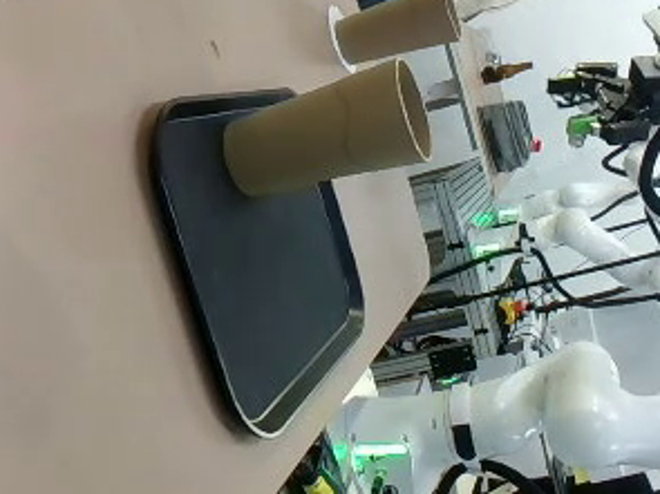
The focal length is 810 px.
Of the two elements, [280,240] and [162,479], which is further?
[280,240]

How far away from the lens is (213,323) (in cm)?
58.7

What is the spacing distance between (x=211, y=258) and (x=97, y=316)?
0.165 m

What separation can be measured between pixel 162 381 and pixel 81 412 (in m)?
0.093

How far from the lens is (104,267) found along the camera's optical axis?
472 mm

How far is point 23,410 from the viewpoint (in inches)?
14.67

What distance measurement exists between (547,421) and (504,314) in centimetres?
159.6

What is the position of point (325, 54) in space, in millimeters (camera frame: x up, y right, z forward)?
(263, -7, 1087)

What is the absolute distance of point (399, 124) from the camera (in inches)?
22.73

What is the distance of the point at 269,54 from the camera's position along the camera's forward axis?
2.856 feet

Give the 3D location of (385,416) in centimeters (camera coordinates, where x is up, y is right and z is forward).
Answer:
(-23.2, 7.6, 109.1)

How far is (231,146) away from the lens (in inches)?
25.14

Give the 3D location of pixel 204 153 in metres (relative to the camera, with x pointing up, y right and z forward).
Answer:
(0.074, -0.098, 0.629)

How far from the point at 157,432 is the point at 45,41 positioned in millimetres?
248

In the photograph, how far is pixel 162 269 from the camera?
0.536 m

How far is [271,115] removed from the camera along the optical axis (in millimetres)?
623

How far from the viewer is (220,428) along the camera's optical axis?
1.845ft

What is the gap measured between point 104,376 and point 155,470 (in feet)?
0.234

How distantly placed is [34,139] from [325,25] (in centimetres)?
74.8
